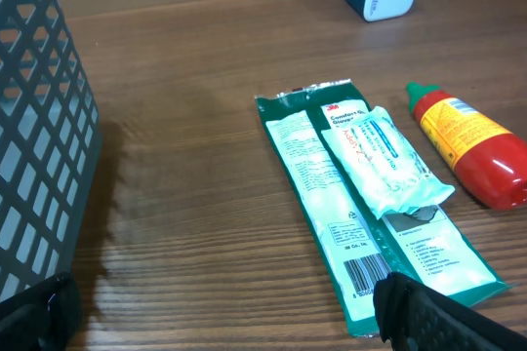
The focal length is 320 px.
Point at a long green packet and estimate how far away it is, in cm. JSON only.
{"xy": [414, 244], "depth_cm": 28.3}
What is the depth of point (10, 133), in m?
0.202
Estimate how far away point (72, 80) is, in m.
0.302
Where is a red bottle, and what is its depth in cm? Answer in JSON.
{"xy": [495, 162], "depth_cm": 28.1}
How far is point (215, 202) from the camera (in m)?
0.342
